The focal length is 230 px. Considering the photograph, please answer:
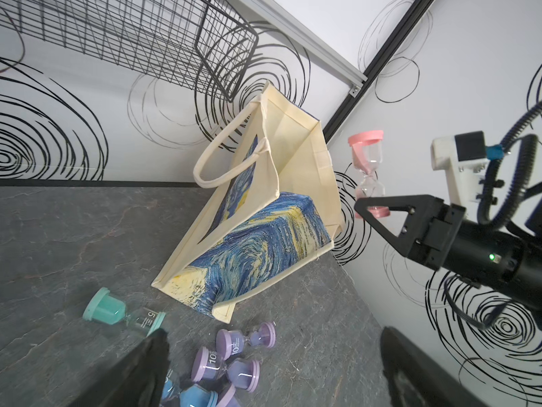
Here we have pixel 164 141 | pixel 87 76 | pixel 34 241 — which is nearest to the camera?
pixel 34 241

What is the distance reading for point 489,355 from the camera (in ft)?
1.755

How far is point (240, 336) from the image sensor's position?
398 millimetres

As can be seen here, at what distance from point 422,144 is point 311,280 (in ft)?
1.512

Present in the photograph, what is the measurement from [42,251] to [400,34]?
3.003 feet

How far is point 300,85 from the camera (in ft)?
2.041

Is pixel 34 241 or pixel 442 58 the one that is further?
pixel 442 58

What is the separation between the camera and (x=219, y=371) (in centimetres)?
36.1

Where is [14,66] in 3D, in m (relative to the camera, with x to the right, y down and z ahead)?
(-0.377, -0.188, 0.340)

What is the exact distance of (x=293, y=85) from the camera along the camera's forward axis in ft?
1.998

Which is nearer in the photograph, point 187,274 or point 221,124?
point 187,274

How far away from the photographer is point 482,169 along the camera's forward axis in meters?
0.238

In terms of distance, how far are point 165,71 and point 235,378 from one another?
52.6 centimetres

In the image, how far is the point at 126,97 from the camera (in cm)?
44.0

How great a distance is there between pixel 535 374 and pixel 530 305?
0.508 metres

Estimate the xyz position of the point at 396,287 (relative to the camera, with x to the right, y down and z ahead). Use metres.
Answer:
(0.380, 0.238, 0.680)

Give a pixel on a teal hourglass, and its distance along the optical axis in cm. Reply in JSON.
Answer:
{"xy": [123, 313], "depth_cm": 34.7}

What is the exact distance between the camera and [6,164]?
1.350 feet
